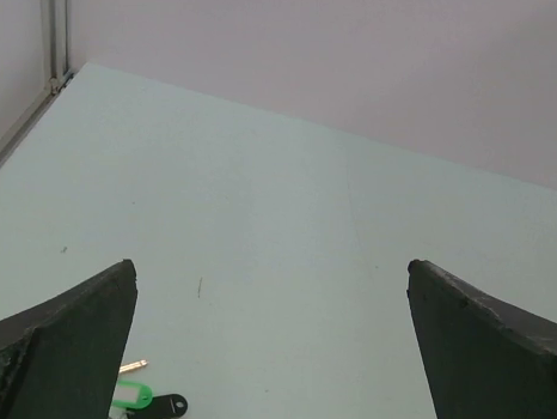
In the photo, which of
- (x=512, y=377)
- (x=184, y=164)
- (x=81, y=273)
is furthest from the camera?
(x=184, y=164)

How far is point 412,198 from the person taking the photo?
2.303 feet

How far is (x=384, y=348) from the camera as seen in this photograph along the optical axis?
0.484m

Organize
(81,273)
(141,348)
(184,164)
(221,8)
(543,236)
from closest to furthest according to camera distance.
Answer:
(141,348), (81,273), (184,164), (221,8), (543,236)

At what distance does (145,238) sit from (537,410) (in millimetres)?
459

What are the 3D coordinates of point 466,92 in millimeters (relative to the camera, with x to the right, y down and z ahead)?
(296, -183, 735)

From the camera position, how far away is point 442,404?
4.76 inches

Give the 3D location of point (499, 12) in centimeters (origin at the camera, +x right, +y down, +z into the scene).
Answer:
(30.9, -27.6, 65.6)

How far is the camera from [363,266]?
56.5 centimetres

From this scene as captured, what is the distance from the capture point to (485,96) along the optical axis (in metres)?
0.739

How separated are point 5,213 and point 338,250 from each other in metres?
0.368

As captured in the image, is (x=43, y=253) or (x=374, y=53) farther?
(x=374, y=53)

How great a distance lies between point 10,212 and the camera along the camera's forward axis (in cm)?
47.0

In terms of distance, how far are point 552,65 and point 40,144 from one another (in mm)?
726

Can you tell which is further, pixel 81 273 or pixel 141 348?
pixel 81 273

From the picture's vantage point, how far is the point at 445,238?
653mm

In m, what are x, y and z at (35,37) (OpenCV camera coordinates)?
(-0.344, -0.242, 0.656)

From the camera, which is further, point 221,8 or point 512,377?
point 221,8

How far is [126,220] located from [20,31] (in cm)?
32.0

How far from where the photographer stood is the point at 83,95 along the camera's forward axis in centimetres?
65.1

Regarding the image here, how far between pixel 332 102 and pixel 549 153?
0.388m

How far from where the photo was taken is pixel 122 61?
72.9 cm

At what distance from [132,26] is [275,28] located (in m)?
0.214
